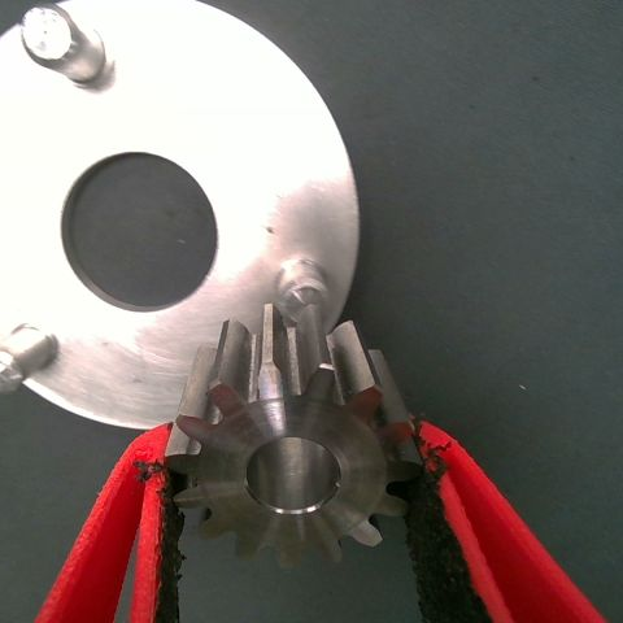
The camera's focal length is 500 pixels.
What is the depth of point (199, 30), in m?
0.140
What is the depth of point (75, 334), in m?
0.168
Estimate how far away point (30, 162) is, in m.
0.154
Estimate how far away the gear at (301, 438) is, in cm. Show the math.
True span ≈ 3.9 cm
Edge pixels: (182, 398), (414, 476)
Span in pixels = √((414 − 182)² + (476 − 398)²) = 245 px
Distance = focal length × true span / span in pixels = 500 × 3.9 / 245 = 8.0 cm
